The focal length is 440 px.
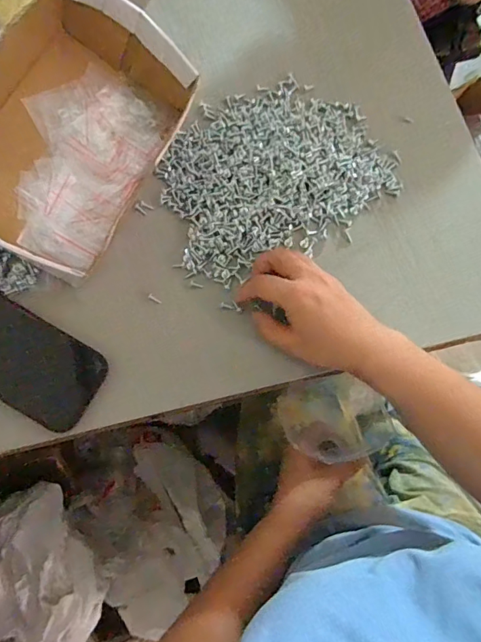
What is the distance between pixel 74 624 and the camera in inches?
25.69

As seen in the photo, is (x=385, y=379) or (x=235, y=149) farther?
(x=235, y=149)

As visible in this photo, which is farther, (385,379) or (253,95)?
(253,95)

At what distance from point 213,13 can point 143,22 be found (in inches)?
6.31

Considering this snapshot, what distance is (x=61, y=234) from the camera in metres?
0.417

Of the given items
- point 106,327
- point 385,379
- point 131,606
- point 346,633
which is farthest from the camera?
point 131,606

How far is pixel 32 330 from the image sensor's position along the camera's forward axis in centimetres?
41.0

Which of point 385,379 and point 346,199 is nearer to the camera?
point 385,379

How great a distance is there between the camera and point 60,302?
0.419 meters

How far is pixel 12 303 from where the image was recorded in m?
0.414

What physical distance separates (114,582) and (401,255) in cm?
66.3

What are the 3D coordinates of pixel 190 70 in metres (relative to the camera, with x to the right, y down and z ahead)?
(-0.049, -0.246, 0.423)

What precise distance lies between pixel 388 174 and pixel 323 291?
0.620ft

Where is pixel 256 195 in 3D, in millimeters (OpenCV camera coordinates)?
(15, -127, 443)

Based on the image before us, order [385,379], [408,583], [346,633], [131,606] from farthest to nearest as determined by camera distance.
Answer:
[131,606] > [385,379] > [408,583] > [346,633]

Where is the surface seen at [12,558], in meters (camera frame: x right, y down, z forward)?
(-0.355, 0.368, 0.649)

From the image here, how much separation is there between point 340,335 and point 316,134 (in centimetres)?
23.2

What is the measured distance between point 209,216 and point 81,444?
50.9cm

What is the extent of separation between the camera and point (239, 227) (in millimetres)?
443

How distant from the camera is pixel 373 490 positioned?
0.598 m

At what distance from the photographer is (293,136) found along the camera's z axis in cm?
45.9

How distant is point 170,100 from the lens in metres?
0.478

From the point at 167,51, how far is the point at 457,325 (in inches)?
15.28
